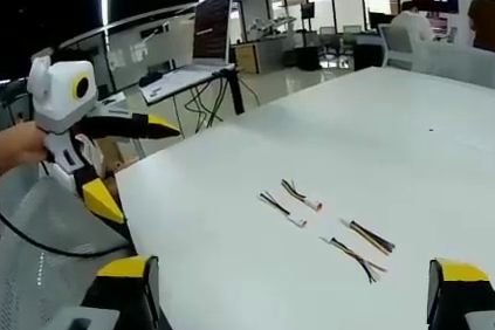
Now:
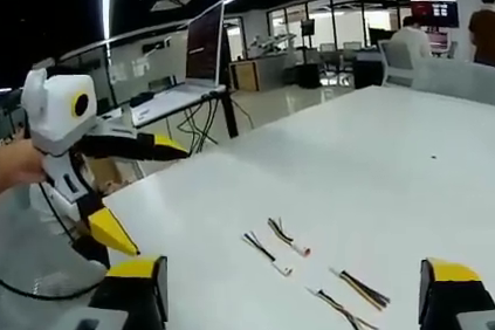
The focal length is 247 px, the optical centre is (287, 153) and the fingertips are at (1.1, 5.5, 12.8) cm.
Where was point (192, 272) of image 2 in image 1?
[208, 228]
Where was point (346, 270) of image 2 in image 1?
[355, 221]
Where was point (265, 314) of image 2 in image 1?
[282, 260]
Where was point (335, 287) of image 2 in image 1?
[345, 235]
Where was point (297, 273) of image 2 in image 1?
[311, 224]
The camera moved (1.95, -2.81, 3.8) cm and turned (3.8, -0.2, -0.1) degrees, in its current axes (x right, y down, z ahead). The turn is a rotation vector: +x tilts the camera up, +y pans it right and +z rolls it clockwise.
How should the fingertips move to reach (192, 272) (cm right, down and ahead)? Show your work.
In image 1: (208, 228)
Lens distortion: too large to triangulate
Estimated depth ≈ 28.2 cm
Right of the camera ≈ -12.5 cm
Down from the camera ≈ 15.7 cm
From the fingertips = (right, down, depth) − fingertips = (-12.5, 15.7, 28.2) − (1.1, 5.5, 12.8) = (-13.6, 10.2, 15.4) cm
If I closed now, would that point be between the fingertips? no
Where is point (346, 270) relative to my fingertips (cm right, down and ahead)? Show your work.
In image 1: (355, 221)
Lens distortion: too large to triangulate
Estimated depth ≈ 26.3 cm
Right of the camera ≈ 7.1 cm
Down from the camera ≈ 14.0 cm
From the fingertips = (right, down, depth) − fingertips = (7.1, 14.0, 26.3) − (1.1, 5.5, 12.8) = (6.0, 8.5, 13.5) cm
If I closed now, would that point be between the fingertips? no
